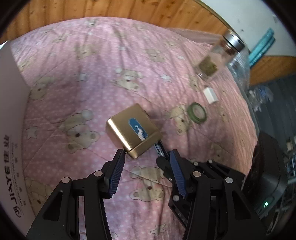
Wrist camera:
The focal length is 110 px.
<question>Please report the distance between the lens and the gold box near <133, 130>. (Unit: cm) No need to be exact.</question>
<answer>13 centimeters</answer>
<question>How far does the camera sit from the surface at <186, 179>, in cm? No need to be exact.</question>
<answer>7 centimeters</answer>
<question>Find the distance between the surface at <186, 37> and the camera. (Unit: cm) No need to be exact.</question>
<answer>43 centimeters</answer>
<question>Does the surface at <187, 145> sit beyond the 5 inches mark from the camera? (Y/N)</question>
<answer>Y</answer>
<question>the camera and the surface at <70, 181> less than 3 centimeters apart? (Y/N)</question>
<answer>N</answer>
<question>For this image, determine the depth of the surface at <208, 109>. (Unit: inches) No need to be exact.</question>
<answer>10 inches</answer>
